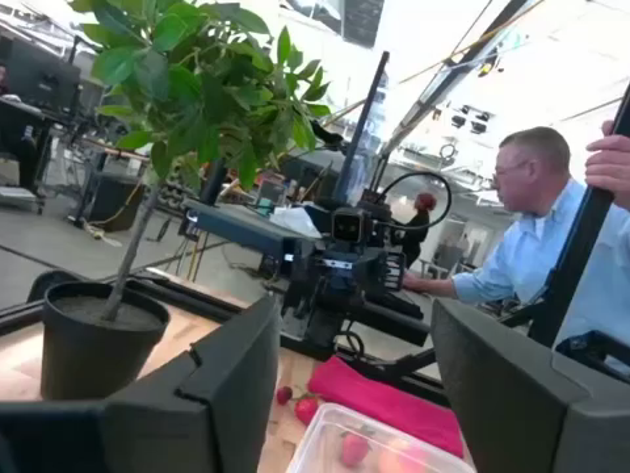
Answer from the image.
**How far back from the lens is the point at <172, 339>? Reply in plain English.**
The point at <172, 339> appears at a camera distance of 0.637 metres.

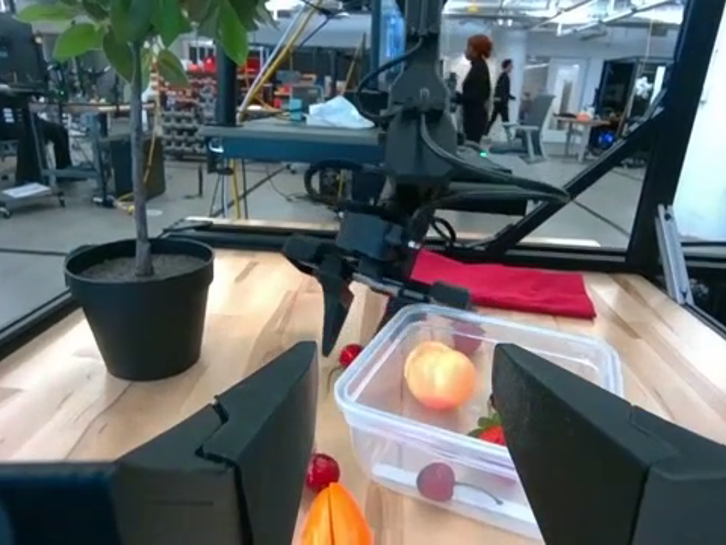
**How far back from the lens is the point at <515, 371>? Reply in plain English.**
The point at <515, 371> appears at a camera distance of 0.092 metres.

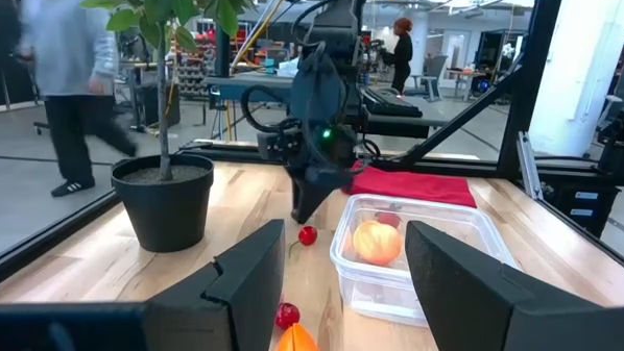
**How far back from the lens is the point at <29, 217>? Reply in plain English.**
The point at <29, 217> appears at a camera distance of 2.034 metres.

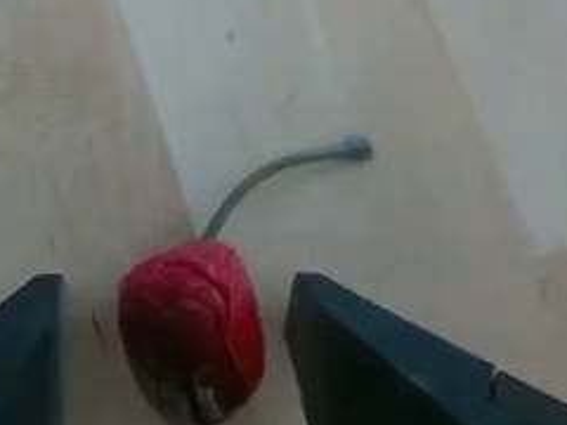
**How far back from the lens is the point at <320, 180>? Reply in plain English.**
The point at <320, 180> appears at a camera distance of 0.117 metres.

